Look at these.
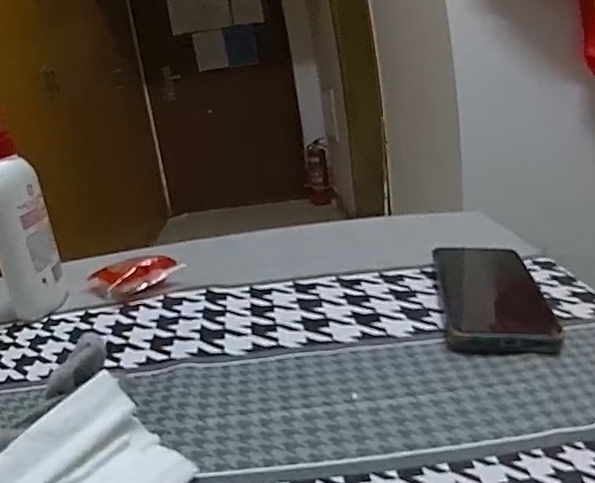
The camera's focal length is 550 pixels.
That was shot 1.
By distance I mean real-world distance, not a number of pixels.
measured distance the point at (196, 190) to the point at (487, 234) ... 3.61 m
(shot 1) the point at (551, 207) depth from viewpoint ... 1.40 m
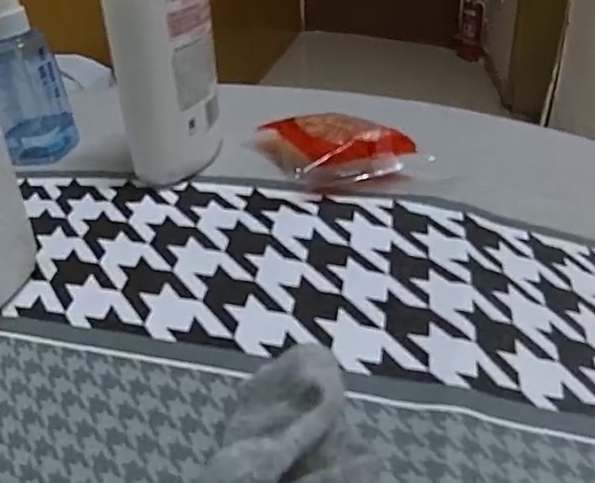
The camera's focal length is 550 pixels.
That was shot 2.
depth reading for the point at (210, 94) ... 0.29 m
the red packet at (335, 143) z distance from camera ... 0.28 m
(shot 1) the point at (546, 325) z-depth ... 0.32 m
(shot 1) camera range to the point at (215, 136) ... 3.91 m
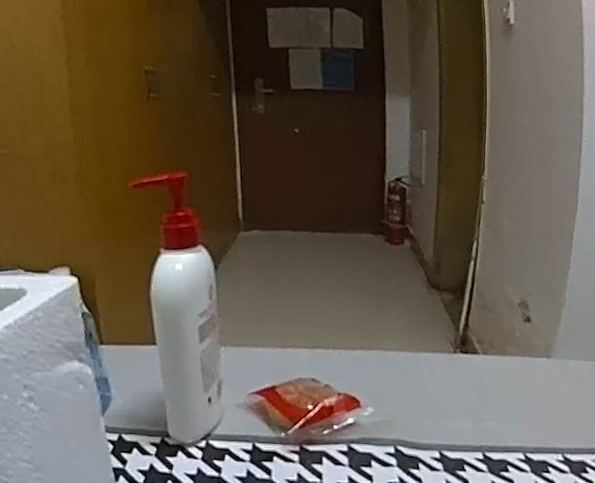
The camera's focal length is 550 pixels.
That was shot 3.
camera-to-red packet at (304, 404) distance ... 0.40 m
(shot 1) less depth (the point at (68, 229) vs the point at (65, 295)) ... The point at (65, 295)
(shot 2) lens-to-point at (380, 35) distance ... 3.59 m
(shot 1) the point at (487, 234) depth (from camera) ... 0.54 m
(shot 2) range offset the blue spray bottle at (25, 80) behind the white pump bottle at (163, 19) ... 0.06 m
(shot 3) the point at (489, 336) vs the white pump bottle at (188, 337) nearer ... The white pump bottle at (188, 337)
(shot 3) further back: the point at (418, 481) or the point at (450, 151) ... The point at (450, 151)
